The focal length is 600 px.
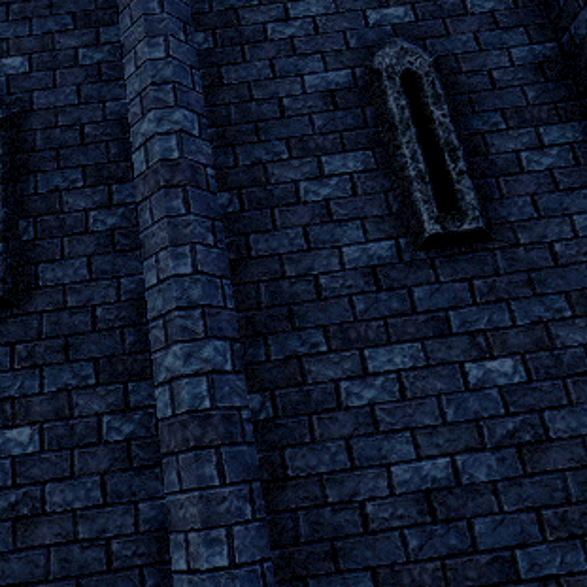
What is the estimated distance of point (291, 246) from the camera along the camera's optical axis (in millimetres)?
4329

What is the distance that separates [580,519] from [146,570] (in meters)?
2.63

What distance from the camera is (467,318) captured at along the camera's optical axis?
168 inches

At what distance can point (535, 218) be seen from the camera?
454cm

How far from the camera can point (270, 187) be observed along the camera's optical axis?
4464mm

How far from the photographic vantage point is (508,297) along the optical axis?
170 inches

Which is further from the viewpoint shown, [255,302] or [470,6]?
[470,6]

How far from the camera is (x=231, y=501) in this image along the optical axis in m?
2.98

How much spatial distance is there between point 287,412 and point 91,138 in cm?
254

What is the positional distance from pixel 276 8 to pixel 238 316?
2700 millimetres

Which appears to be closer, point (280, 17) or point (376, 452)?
point (376, 452)

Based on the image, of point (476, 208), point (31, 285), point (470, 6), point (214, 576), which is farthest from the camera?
point (470, 6)

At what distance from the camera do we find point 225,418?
3129mm

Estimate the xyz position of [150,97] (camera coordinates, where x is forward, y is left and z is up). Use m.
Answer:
(3.68, 0.91, 1.24)

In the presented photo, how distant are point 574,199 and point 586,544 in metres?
2.33

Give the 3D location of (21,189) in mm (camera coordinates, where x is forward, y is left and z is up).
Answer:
(4312, 2049, 783)

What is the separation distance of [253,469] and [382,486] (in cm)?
106

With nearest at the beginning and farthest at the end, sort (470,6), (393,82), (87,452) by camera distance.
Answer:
(87,452) → (393,82) → (470,6)

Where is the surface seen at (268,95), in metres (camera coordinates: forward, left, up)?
(4.73, 0.21, 1.57)

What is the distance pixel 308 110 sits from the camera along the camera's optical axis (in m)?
4.71

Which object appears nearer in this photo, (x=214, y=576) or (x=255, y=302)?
(x=214, y=576)

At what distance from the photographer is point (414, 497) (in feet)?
12.7

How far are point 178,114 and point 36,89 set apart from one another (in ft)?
5.67
